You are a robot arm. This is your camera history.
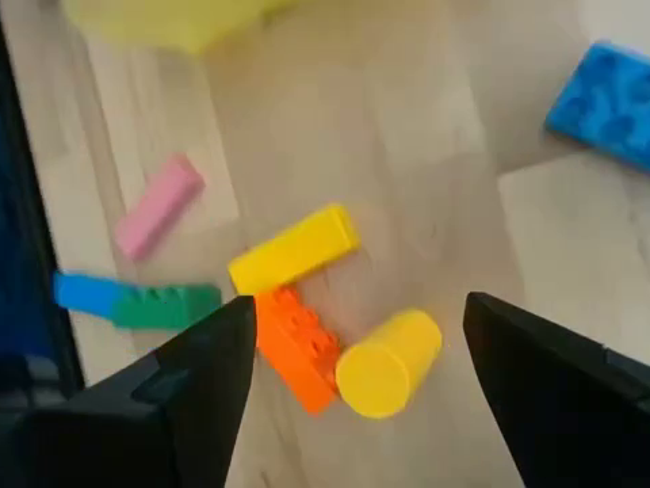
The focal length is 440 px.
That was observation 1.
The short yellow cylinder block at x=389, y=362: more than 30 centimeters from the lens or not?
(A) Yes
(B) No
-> B
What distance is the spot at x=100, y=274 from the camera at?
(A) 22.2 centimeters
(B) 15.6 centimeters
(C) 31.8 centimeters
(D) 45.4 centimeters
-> C
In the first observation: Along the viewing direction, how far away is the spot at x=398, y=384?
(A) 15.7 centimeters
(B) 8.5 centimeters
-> A
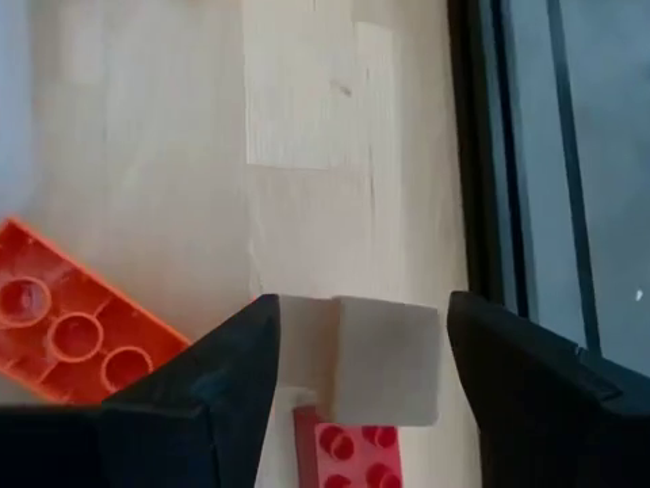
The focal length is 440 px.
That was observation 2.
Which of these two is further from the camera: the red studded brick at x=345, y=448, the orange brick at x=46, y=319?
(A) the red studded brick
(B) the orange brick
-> A
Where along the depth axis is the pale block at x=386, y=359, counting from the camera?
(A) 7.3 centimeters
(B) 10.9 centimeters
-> B
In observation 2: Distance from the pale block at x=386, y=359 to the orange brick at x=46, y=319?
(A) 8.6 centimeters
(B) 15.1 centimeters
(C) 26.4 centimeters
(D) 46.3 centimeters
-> A
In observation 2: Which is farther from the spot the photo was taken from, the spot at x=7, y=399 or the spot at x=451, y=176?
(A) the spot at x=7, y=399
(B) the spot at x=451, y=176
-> B
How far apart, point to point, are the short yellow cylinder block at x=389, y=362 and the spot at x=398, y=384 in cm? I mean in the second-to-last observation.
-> 0.8 centimeters.
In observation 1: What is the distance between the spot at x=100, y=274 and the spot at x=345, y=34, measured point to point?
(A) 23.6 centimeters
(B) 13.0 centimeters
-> A
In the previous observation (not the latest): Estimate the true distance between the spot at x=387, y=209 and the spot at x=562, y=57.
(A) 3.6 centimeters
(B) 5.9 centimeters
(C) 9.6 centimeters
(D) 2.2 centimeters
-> C
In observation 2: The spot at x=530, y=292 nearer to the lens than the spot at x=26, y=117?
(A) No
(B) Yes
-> A
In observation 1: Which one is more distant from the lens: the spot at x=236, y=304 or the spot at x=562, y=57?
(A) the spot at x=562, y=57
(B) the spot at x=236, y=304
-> A
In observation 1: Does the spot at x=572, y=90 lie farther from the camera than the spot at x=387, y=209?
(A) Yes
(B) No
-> B
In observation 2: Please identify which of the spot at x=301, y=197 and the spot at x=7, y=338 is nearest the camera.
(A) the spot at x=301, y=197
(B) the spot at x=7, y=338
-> B
